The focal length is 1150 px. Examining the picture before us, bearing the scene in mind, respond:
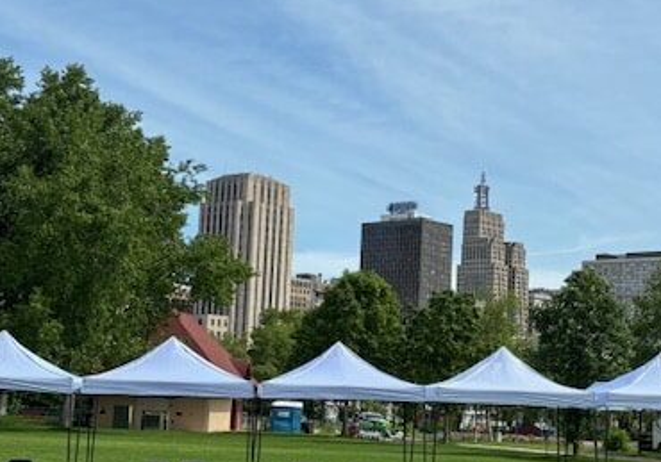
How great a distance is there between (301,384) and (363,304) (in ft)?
170

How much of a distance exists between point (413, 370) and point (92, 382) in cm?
4875

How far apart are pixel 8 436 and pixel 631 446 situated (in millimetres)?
36224

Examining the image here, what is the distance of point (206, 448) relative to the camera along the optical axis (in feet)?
134

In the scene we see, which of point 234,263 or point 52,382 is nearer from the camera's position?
point 52,382

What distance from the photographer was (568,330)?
176 feet

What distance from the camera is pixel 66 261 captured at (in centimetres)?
4971

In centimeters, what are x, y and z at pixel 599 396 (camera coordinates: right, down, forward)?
(512, 317, 2160)

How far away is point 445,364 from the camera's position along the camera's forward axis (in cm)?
6691

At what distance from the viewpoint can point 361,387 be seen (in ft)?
68.8

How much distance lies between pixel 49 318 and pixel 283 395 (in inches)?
1184

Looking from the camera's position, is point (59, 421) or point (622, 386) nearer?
point (622, 386)

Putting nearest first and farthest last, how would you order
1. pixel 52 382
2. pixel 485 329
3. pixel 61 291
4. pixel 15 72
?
pixel 52 382, pixel 61 291, pixel 15 72, pixel 485 329

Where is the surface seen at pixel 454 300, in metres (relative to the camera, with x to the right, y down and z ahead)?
(7.42, 4.17, 68.47)

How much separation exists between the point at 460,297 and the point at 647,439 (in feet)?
49.7

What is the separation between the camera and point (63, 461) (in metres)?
30.1

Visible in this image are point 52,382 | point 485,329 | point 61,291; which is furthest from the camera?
point 485,329

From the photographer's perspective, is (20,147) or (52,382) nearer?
(52,382)

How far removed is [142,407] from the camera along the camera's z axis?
72737 millimetres

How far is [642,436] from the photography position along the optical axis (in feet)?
190

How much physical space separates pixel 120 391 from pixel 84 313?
1209 inches

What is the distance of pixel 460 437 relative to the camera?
253 feet

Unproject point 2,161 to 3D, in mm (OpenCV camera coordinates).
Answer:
(-15199, -3232, 54890)
